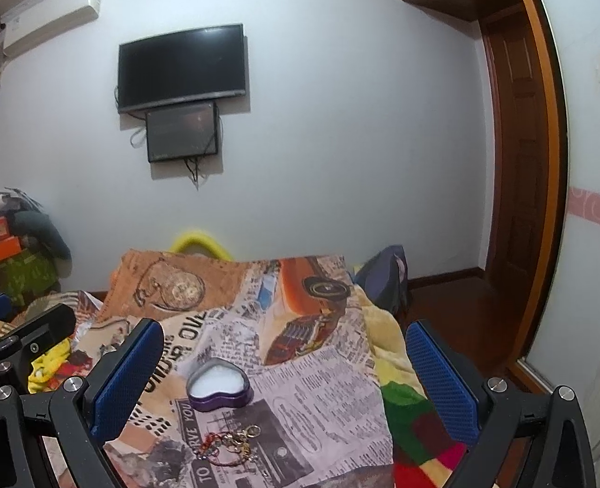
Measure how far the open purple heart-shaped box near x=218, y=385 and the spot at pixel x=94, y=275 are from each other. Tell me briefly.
About 162 cm apart.

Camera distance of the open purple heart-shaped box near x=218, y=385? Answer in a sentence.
It's 41 cm away.

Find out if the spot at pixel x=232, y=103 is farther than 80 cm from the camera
yep

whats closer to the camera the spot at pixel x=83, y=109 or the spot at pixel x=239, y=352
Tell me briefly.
Going with the spot at pixel x=239, y=352.

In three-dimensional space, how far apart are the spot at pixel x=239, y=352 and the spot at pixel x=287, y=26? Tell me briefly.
Best guess: 166 cm.

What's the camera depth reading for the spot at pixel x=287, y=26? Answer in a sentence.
It's roughly 132 cm from the lens.

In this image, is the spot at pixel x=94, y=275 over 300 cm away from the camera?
nope

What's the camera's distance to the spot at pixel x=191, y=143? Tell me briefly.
Close to 136 cm.

